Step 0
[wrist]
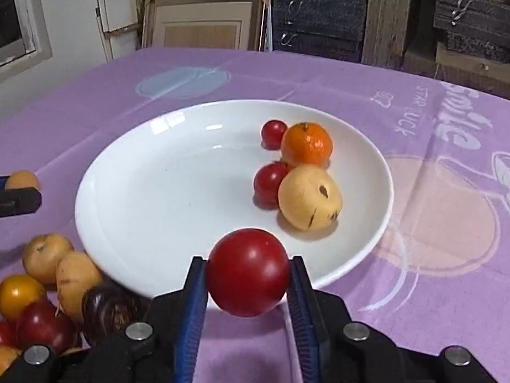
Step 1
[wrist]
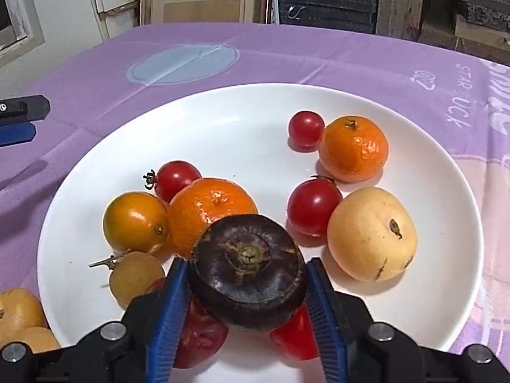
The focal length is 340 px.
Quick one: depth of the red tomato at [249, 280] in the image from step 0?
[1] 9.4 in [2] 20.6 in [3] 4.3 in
[3] 4.3 in
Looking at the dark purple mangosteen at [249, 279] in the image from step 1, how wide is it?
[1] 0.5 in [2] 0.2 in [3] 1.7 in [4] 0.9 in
[3] 1.7 in
